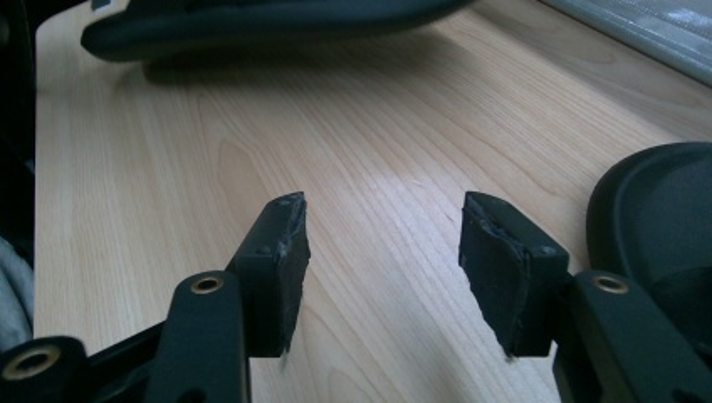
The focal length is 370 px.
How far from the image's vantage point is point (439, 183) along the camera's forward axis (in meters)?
0.19

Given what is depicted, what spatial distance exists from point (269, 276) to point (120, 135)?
0.824 ft

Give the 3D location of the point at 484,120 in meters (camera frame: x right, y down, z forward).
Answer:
(0.073, -0.046, 0.206)

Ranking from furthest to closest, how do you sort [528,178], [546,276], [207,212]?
1. [207,212]
2. [528,178]
3. [546,276]

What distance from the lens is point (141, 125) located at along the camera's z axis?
26.2 centimetres

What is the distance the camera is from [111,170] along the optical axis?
0.793ft

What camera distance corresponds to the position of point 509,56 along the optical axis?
231 mm

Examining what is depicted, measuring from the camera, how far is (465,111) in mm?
213

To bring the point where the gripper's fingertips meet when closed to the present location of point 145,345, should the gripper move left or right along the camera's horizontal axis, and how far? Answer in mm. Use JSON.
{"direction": "left", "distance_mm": 46}

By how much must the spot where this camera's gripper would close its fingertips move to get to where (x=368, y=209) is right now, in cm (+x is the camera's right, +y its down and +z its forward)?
(-0.2, -0.2, 7.6)

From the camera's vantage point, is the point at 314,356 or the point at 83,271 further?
the point at 83,271

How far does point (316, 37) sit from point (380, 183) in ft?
0.29

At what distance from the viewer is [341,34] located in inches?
7.61

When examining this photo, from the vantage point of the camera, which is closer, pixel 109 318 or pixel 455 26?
pixel 109 318

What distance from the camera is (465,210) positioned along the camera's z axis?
99mm

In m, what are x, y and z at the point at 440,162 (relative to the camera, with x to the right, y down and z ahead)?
(0.046, -0.021, 0.196)

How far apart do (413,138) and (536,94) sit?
7.6 centimetres

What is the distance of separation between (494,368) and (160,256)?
0.17 meters

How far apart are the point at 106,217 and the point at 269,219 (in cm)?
18.7

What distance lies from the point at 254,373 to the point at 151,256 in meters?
0.09

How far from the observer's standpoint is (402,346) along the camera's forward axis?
0.15 meters

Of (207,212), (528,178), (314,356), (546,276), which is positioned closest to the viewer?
(546,276)

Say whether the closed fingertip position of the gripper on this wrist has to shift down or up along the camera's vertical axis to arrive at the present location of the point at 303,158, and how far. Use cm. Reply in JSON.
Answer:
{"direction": "up", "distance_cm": 3.2}

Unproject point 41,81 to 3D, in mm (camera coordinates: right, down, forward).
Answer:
(-281, -107, 324)

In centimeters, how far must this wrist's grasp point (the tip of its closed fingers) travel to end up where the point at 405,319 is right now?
6.2

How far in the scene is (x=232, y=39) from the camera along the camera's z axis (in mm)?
218

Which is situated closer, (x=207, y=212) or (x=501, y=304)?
(x=501, y=304)
